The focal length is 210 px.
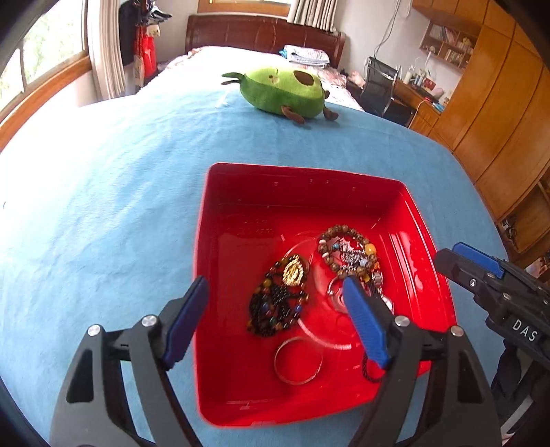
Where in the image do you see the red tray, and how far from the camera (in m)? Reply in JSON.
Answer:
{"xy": [240, 395], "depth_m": 0.147}

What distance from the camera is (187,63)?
143.5 cm

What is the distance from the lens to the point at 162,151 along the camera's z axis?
29.6cm

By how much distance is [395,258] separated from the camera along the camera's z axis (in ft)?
0.861

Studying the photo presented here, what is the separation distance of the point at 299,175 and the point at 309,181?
0.016 metres

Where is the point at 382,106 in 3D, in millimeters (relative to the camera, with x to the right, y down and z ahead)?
(1084, -1219, 1697)

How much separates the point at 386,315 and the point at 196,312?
0.287 feet

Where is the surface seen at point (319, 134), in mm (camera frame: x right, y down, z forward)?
(87, -185, 391)

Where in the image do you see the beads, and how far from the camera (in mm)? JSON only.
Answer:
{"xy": [347, 252], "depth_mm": 248}

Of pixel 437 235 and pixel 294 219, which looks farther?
pixel 437 235

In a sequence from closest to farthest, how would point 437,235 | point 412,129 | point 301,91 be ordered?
1. point 437,235
2. point 301,91
3. point 412,129

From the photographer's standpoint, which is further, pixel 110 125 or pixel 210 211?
pixel 110 125

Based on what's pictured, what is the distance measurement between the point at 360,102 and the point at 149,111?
2.227 metres

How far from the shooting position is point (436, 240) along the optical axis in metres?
0.299

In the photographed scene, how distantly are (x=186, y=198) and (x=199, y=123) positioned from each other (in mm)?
190

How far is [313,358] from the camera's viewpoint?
17.9 cm

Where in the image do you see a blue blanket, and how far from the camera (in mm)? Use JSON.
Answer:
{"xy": [102, 206], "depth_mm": 224}

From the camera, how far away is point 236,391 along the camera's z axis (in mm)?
148

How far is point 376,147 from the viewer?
41.3 cm

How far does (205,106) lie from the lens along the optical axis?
39.4 centimetres
